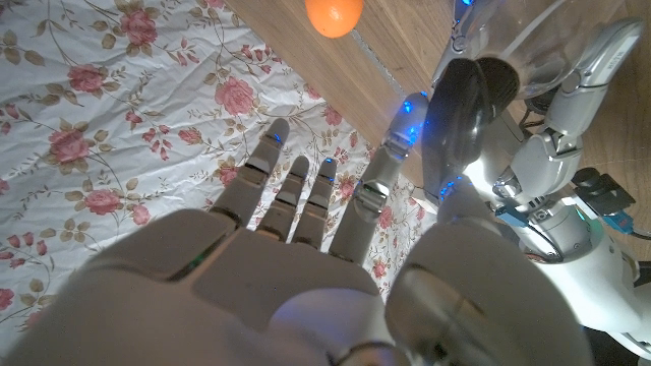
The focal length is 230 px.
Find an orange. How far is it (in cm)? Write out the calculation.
Pixel: (333, 14)
Endpoints: (309, 18), (358, 18)
Size in pixels = 358 - 309 = 49 px
Actual size ≈ 6.1 cm
Depth = focal length × actual size / size in pixels = 230 × 6.1 / 49 = 28.6 cm
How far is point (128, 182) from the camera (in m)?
0.451
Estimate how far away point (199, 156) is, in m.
0.513
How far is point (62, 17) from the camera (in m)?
0.380
